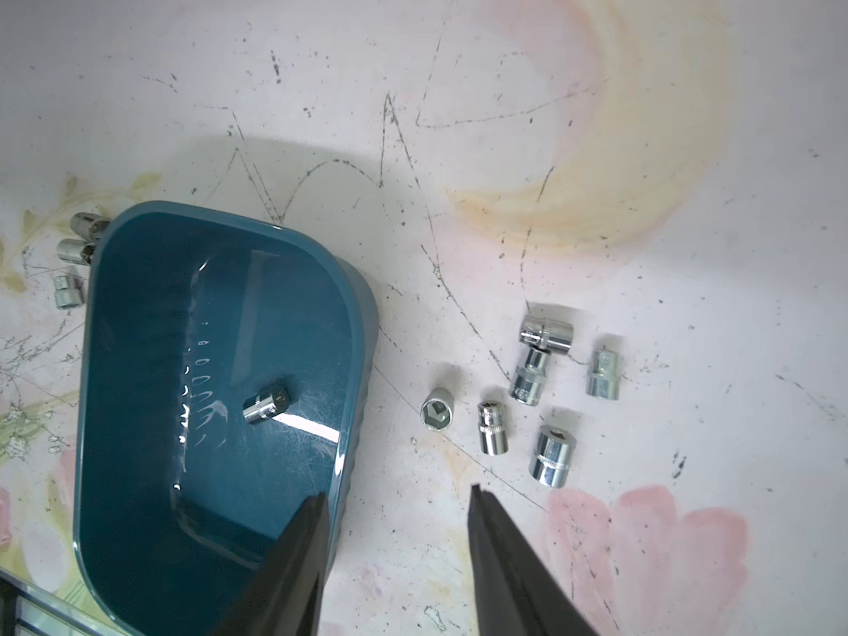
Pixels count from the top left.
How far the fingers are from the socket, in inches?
6.5 in
